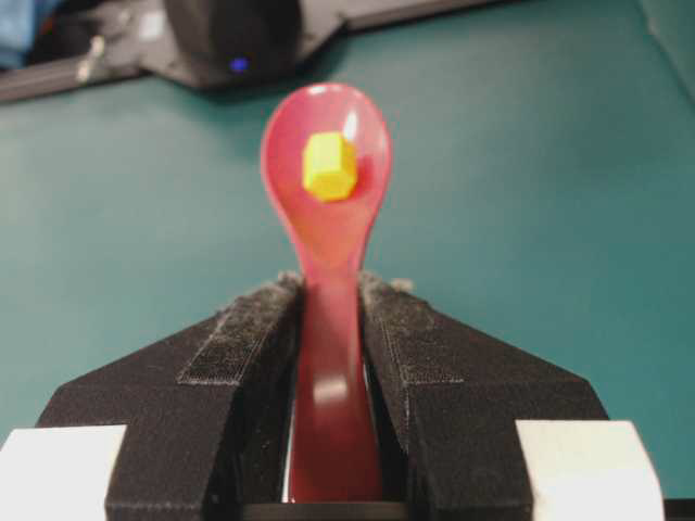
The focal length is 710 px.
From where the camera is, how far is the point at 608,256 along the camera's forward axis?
49.9 centimetres

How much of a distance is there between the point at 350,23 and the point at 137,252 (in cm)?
32.4

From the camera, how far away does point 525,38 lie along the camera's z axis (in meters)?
0.665

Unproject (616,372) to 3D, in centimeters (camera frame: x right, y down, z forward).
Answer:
(17.2, 6.4, 44.3)

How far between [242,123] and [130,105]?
117 mm

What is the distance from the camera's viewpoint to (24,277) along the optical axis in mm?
542

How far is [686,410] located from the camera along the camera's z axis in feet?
1.388

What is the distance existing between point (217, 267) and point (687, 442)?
33.4 centimetres

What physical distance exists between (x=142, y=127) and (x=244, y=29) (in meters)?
0.130

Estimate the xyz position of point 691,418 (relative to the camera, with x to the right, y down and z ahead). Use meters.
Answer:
(0.207, 0.088, 0.420)

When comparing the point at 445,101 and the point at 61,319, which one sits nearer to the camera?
the point at 61,319

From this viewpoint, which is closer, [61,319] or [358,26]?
[61,319]

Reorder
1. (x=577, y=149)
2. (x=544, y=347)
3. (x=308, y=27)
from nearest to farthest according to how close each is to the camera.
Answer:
(x=544, y=347)
(x=577, y=149)
(x=308, y=27)

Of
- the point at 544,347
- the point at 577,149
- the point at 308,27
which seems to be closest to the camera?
the point at 544,347

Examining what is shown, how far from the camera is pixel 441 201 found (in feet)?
1.794

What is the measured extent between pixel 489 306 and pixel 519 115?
7.89 inches

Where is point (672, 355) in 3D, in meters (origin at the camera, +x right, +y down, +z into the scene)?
(0.209, 0.054, 0.447)

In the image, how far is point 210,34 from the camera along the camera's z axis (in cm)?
64.9

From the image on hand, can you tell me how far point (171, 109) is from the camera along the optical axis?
25.71 inches

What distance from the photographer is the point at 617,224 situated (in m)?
0.517

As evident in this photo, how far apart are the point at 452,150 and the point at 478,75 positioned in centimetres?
10.2

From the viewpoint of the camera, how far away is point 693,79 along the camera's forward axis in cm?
60.1
